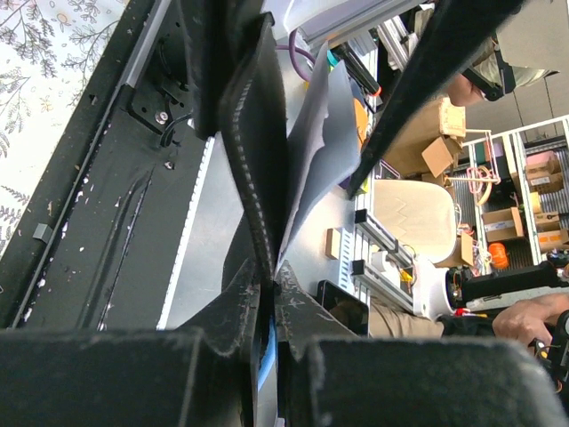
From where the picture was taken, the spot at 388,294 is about 0.822 meters away.
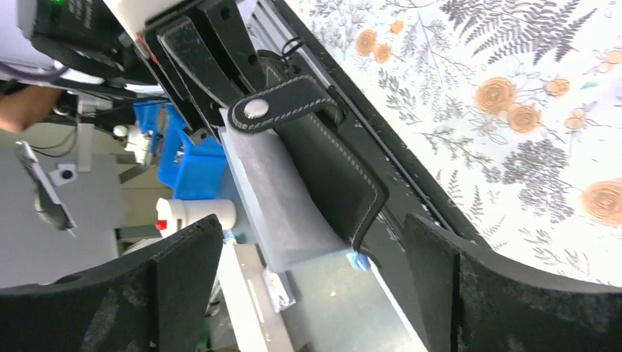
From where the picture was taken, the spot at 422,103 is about 0.415 meters away.
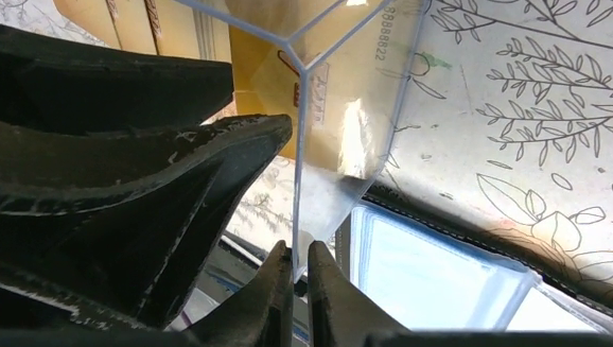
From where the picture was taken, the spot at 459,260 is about 0.180 meters away.
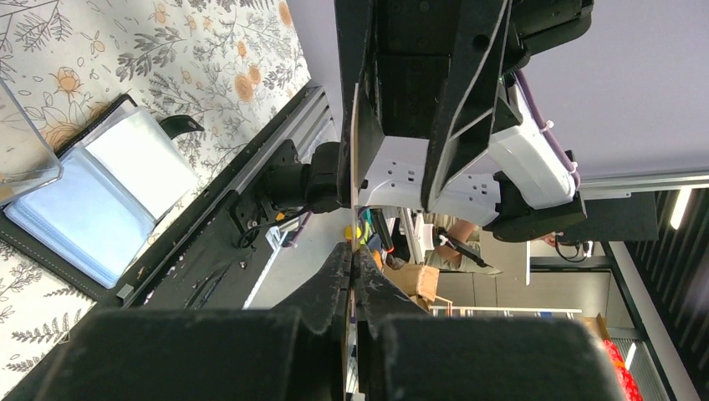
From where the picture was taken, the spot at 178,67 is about 0.394 meters away.
